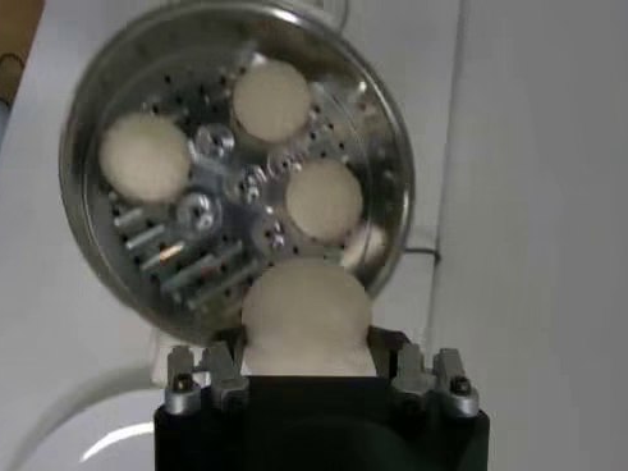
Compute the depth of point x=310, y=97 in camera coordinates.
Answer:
approx. 40.7 cm
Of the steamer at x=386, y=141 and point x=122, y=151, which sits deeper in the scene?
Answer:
the steamer at x=386, y=141
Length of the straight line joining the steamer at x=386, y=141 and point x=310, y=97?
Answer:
approx. 8.6 cm
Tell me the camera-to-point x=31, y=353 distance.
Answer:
approx. 44.7 cm
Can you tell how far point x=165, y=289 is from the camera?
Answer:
approx. 37.2 cm
